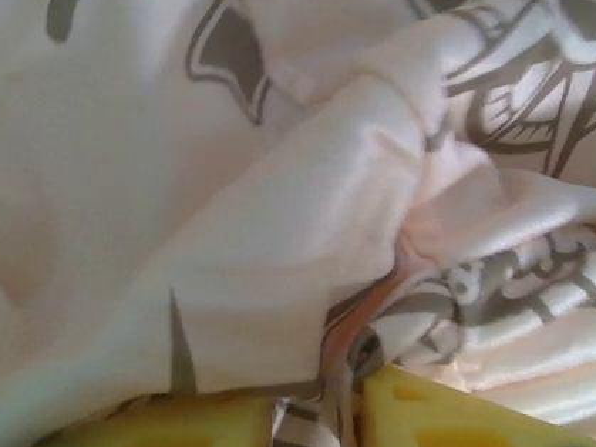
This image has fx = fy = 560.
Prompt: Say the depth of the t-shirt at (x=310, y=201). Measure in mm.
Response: The camera is 77 mm from the t-shirt at (x=310, y=201).

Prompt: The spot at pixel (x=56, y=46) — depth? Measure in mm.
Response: Roughly 91 mm from the viewpoint.

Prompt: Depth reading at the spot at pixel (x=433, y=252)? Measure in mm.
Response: I'd say 89 mm.

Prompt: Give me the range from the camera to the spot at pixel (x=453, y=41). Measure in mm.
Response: The camera is 93 mm from the spot at pixel (x=453, y=41).

